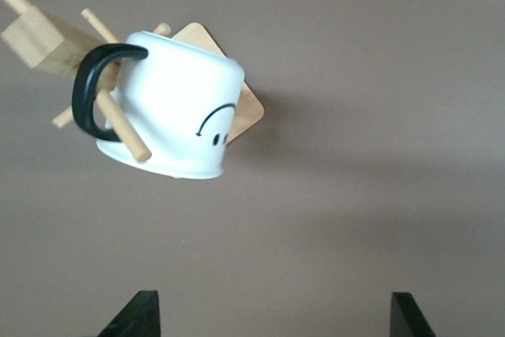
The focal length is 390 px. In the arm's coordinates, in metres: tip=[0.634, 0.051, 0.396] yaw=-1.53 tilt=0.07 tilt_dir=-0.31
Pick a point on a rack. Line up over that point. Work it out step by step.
Rack: at (39, 39)
Where the gripper would land: (287, 201)
Gap right in the image ≈ -0.138 m
Gap up in the image ≈ 0.135 m
Image right, in the arm's axes = (cos(yaw), sin(yaw)) = (cos(-1.53), sin(-1.53)) = (0.041, -0.999)
Image up, in the arm's axes = (-sin(yaw), cos(yaw)) = (0.999, 0.041)
Move = gap right × image right + gap up × image up = -0.138 × (0.041, -0.999) + 0.135 × (0.999, 0.041) = (0.129, 0.143) m
New position = tip + move = (0.634, 0.051) + (0.129, 0.143) = (0.763, 0.194) m
Length of the move = √(0.129² + 0.143²) = 0.193 m
Already lined up (within 0.02 m)? 0.193 ≥ 0.02, so no
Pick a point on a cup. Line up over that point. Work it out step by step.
Cup: at (179, 111)
Where the gripper would land: (287, 201)
Gap right in the image ≈ -0.068 m
Gap up in the image ≈ 0.097 m
Image right, in the arm's axes = (cos(yaw), sin(yaw)) = (cos(-1.53), sin(-1.53)) = (0.041, -0.999)
Image up, in the arm's axes = (-sin(yaw), cos(yaw)) = (0.999, 0.041)
Move = gap right × image right + gap up × image up = -0.068 × (0.041, -0.999) + 0.097 × (0.999, 0.041) = (0.094, 0.072) m
New position = tip + move = (0.634, 0.051) + (0.094, 0.072) = (0.728, 0.123) m
Length of the move = √(0.094² + 0.072²) = 0.118 m
Already lined up (within 0.02 m)? 0.118 ≥ 0.02, so no
